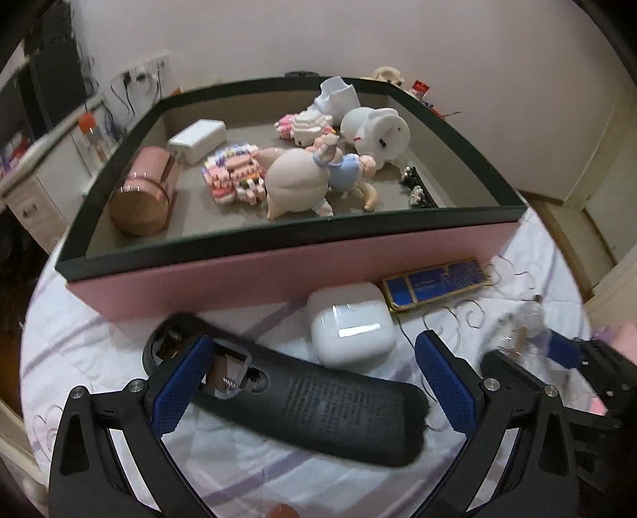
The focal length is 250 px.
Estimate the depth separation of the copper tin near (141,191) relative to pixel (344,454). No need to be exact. 37 mm
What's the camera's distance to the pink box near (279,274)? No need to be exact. 110 mm
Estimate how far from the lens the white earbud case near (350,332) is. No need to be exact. 110 mm
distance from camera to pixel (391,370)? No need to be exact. 115 mm
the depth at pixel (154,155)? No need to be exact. 141 mm
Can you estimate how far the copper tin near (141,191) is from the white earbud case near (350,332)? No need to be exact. 147 mm
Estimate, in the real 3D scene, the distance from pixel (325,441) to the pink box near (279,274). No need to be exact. 80 mm
